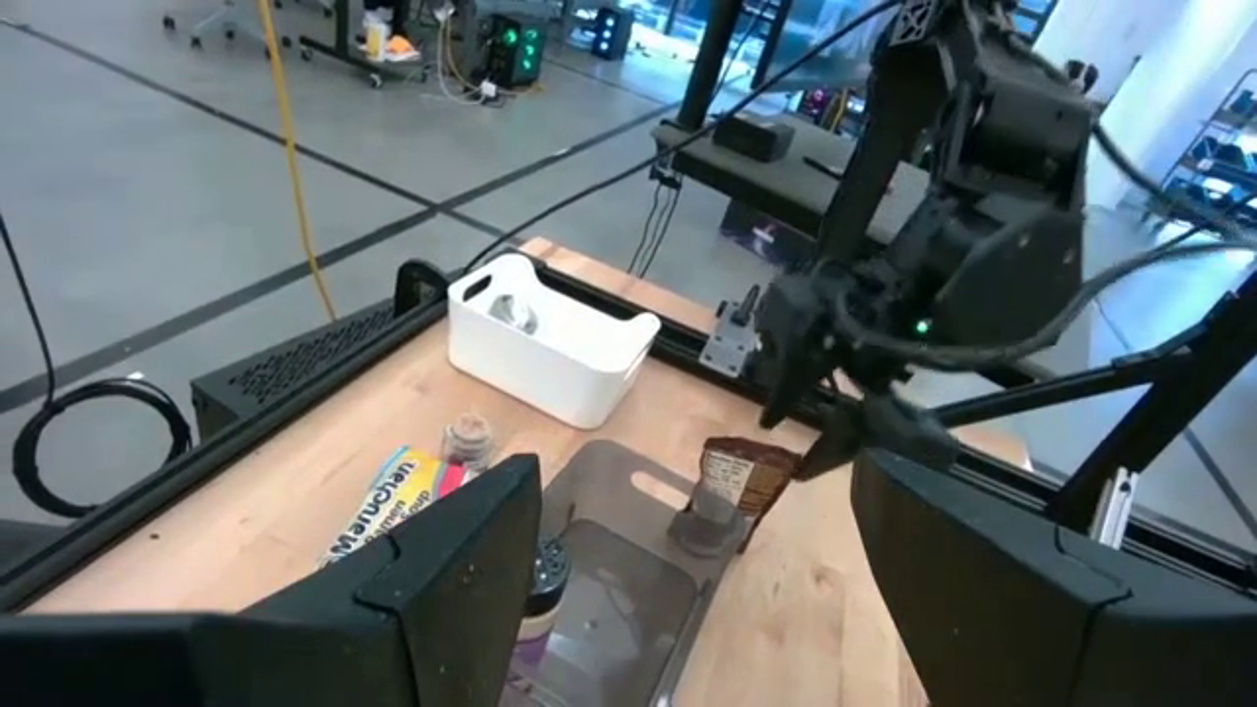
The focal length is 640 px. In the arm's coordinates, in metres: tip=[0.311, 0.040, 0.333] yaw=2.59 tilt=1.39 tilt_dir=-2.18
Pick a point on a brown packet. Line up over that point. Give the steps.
Brown packet: at (747, 478)
Spot straight below the gripper: below the image
Error right in the image ~ 0.150 m
Error up in the image ~ 0.296 m
Image right, in the arm's axes = (cos(yaw), sin(yaw)) = (cos(2.59), sin(2.59)) = (-0.852, 0.524)
Image up, in the arm's axes = (-sin(yaw), cos(yaw)) = (-0.524, -0.852)
Move = error right * image right + error up * image up = 0.150 * (-0.852, 0.524) + 0.296 * (-0.524, -0.852) = (-0.283, -0.174) m
Target = tip + move = (0.311, 0.040) + (-0.283, -0.174) = (0.028, -0.134) m
Distance to move = sqrt((-0.283)**2 + (-0.174)**2) = 0.332 m
Lined up already (within 0.02 m)? 0.332 >= 0.02, so no
